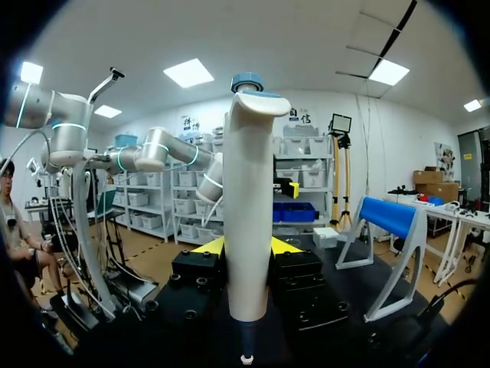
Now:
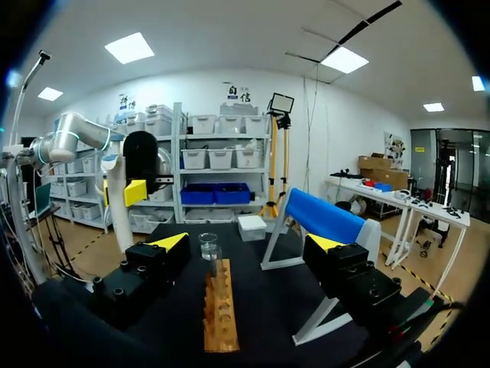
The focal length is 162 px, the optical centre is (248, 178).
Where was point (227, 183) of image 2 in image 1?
[292, 203]
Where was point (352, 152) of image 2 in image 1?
[407, 168]
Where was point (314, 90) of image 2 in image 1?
[367, 106]
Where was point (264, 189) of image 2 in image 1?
[327, 208]
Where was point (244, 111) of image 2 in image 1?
[306, 132]
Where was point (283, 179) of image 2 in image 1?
[345, 198]
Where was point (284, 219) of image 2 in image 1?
[356, 226]
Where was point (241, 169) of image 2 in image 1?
[307, 189]
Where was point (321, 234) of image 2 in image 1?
[391, 228]
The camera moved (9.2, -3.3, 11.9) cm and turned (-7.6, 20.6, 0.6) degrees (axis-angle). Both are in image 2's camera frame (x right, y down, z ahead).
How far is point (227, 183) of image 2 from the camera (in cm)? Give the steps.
In image 1: (292, 203)
Lens distortion: small
Without the rotation = (292, 203) rotated by (7.6, -20.6, -0.6) degrees = (233, 181)
Shift in x = 233 - 227 = 6 px, too small to triangulate
Depth ≈ 248.1 cm
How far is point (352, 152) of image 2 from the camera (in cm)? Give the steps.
In image 1: (407, 168)
Lens distortion: too large to triangulate
Depth ≈ 279.8 cm
